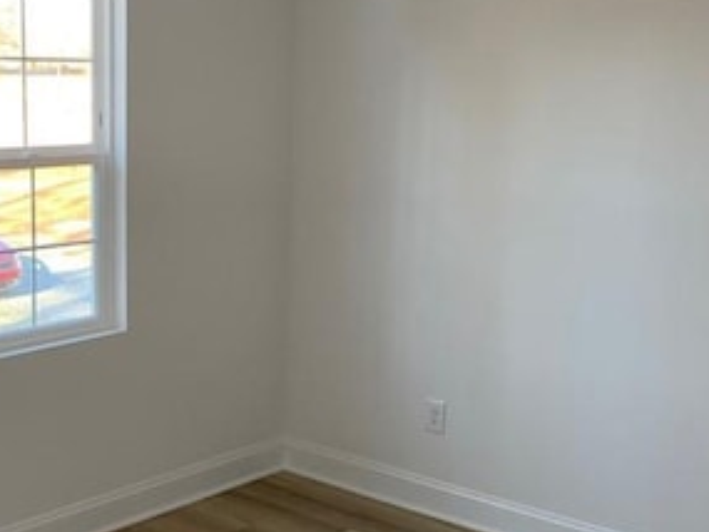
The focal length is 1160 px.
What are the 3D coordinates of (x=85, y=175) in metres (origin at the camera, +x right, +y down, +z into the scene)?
(-0.92, -0.31, 3.88)

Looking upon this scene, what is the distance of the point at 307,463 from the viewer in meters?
4.75

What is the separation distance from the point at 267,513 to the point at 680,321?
1621 millimetres

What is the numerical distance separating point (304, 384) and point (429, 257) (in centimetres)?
81

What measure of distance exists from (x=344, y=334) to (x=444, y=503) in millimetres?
749

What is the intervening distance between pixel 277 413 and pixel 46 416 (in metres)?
1.24

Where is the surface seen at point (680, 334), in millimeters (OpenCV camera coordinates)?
(1007, 217, 3785)

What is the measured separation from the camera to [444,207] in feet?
13.9

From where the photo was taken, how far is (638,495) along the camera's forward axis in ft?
12.9

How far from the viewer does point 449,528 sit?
4.29 metres

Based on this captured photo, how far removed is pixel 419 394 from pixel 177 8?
167 centimetres

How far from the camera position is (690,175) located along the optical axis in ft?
12.2

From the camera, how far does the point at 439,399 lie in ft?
14.3

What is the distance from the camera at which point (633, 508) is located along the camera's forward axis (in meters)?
3.95

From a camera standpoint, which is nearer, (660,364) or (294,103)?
(660,364)

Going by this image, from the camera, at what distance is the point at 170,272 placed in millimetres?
4164

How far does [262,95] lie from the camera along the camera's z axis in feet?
14.5

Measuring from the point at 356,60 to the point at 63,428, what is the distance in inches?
68.6

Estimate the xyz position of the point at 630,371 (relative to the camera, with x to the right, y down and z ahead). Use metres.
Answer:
(0.88, 0.35, 3.90)
